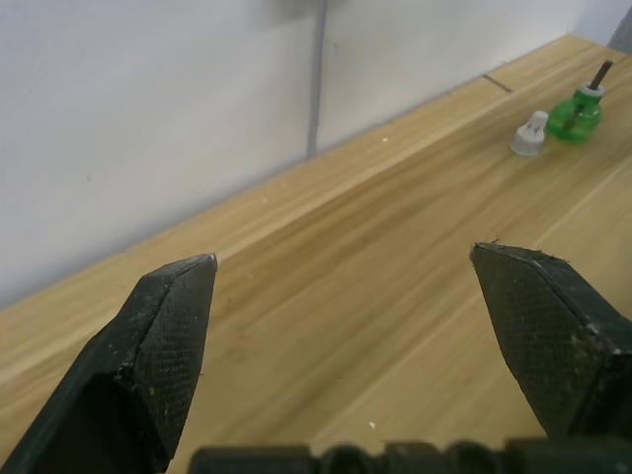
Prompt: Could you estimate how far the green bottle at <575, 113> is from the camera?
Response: 39.7 cm

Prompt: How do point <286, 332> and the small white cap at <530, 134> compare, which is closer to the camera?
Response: point <286, 332>

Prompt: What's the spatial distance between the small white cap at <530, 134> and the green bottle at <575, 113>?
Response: 6.0 cm

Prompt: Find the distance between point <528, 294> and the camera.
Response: 7.8 cm

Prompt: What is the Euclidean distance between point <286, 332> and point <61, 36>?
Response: 22.8 cm

